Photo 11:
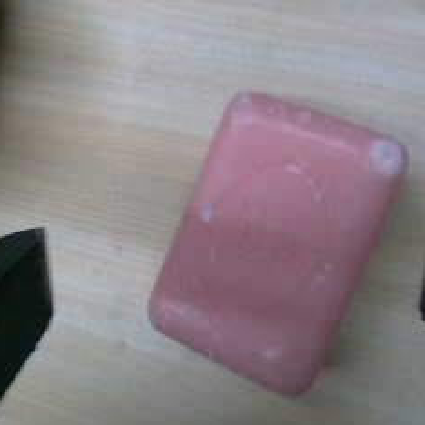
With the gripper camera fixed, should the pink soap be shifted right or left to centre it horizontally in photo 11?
Left.

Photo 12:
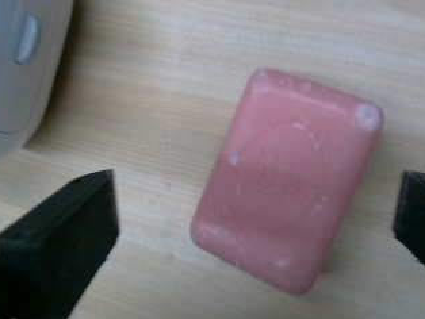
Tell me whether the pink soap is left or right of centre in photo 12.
Right.

